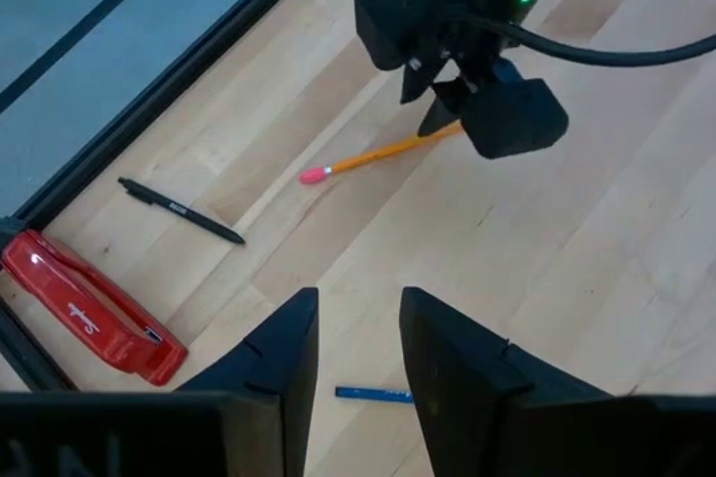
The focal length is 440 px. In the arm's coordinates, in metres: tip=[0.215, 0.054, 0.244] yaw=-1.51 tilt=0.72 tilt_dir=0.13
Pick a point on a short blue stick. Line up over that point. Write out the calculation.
Short blue stick: at (372, 394)
Going straight down, the gripper lands at: (352, 377)
Gap right in the picture ≈ 0.015 m
Gap up in the picture ≈ -0.014 m
Picture right, in the arm's axes = (cos(yaw), sin(yaw)) = (cos(-1.51), sin(-1.51)) = (0.061, -0.998)
Picture up, in the arm's axes = (-sin(yaw), cos(yaw)) = (0.998, 0.061)
Move = gap right · picture right + gap up · picture up = 0.015 · (0.061, -0.998) + (-0.014) · (0.998, 0.061) = (-0.013, -0.016) m
New position = tip + move = (0.215, 0.054) + (-0.013, -0.016) = (0.202, 0.038) m
Distance to move = √((-0.013)² + (-0.016)²) = 0.021 m
Lined up before the move (within 0.02 m)? 0.021 ≥ 0.02, so no
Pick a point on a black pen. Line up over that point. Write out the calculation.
Black pen: at (183, 212)
Going straight down, the gripper lands at: (352, 377)
Gap right in the picture ≈ -0.154 m
Gap up in the picture ≈ 0.148 m
Picture right, in the arm's axes = (cos(yaw), sin(yaw)) = (cos(-1.51), sin(-1.51)) = (0.061, -0.998)
Picture up, in the arm's axes = (-sin(yaw), cos(yaw)) = (0.998, 0.061)
Move = gap right · picture right + gap up · picture up = -0.154 · (0.061, -0.998) + 0.148 · (0.998, 0.061) = (0.138, 0.163) m
New position = tip + move = (0.215, 0.054) + (0.138, 0.163) = (0.353, 0.217) m
Distance to move = √(0.138² + 0.163²) = 0.214 m
Lined up before the move (within 0.02 m)? 0.214 ≥ 0.02, so no
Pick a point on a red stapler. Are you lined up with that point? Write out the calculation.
Red stapler: at (87, 309)
Going straight down, the gripper lands at: (352, 377)
Gap right in the picture ≈ -0.201 m
Gap up in the picture ≈ 0.047 m
Picture right, in the arm's axes = (cos(yaw), sin(yaw)) = (cos(-1.51), sin(-1.51)) = (0.061, -0.998)
Picture up, in the arm's axes = (-sin(yaw), cos(yaw)) = (0.998, 0.061)
Move = gap right · picture right + gap up · picture up = -0.201 · (0.061, -0.998) + 0.047 · (0.998, 0.061) = (0.035, 0.203) m
New position = tip + move = (0.215, 0.054) + (0.035, 0.203) = (0.250, 0.257) m
Distance to move = √(0.035² + 0.203²) = 0.206 m
Lined up (within 0.02 m)? 0.206 ≥ 0.02, so no
